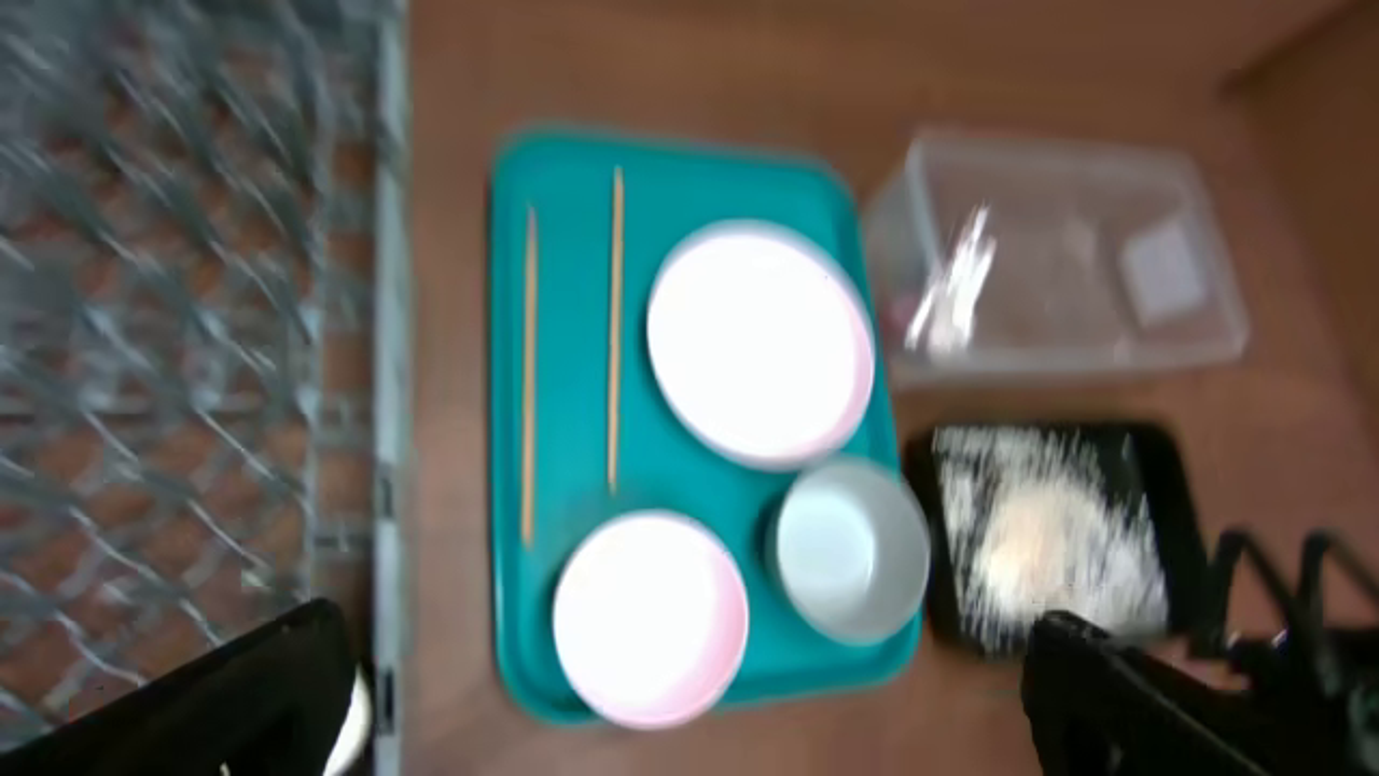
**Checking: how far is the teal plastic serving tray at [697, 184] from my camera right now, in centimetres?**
Estimated at 56 centimetres.

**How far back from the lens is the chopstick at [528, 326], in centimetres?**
It's about 48 centimetres away.

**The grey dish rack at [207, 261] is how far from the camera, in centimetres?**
Roughly 42 centimetres.

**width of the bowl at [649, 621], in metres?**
That'd be about 0.12 metres.

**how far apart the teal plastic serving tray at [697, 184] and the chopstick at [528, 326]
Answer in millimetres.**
roughly 188 millimetres

